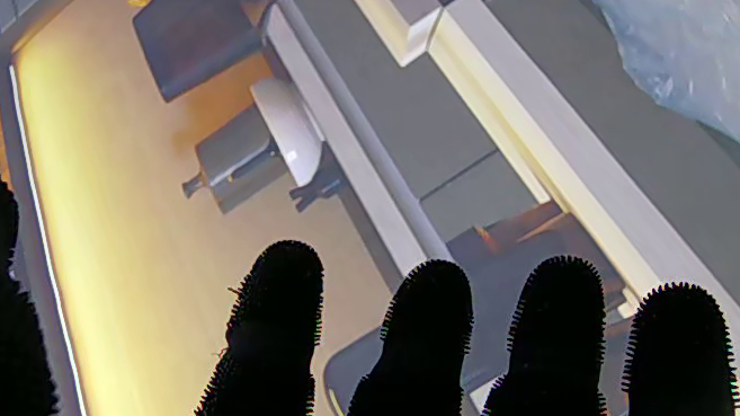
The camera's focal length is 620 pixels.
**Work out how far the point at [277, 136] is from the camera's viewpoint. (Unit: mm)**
Maybe 638 millimeters.

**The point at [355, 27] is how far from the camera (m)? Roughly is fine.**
0.65 meters or so.

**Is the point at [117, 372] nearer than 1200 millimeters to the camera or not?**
Yep

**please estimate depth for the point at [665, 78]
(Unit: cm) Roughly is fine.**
50 centimeters from the camera.

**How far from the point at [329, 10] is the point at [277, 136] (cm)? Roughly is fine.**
The distance is about 15 centimeters.

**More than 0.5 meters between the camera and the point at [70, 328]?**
Yep

